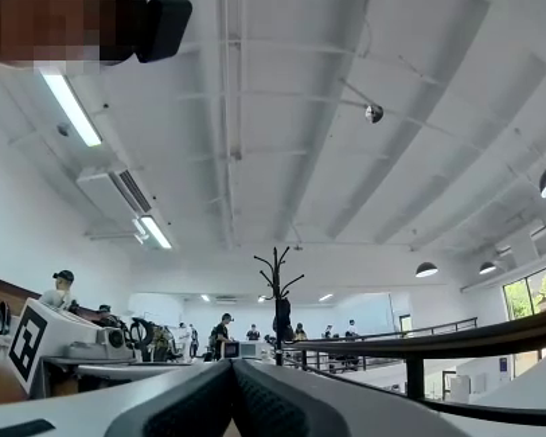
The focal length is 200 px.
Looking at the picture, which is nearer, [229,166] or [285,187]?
[229,166]

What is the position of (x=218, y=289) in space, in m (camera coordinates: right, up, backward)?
(-1.495, -1.980, -5.293)

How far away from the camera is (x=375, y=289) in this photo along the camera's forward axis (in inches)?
236.62

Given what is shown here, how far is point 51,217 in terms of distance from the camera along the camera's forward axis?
2488mm

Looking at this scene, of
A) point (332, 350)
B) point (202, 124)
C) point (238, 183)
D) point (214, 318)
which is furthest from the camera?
point (214, 318)

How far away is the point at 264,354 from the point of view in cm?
267.6

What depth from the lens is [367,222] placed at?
19.339 ft

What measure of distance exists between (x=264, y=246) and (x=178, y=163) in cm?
349.3

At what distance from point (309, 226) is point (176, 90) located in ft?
15.381

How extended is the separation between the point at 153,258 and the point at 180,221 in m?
1.788

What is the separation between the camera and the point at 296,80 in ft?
8.882

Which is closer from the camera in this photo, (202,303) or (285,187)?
(285,187)

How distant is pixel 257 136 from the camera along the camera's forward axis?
3.360m

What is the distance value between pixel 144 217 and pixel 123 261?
2.757 metres

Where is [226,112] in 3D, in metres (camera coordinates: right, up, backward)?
(-0.549, 1.401, -2.557)

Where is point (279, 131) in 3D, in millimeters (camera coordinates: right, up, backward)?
(126, 1420, -3342)

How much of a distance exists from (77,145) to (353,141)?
4.627 metres

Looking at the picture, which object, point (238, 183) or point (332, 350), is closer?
point (332, 350)

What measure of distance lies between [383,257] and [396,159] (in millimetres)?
3581

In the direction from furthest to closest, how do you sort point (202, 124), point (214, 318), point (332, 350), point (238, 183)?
point (214, 318) → point (238, 183) → point (202, 124) → point (332, 350)

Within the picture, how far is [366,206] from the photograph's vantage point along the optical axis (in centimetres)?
525.7

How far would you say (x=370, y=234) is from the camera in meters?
6.417

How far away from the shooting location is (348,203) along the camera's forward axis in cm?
524.9
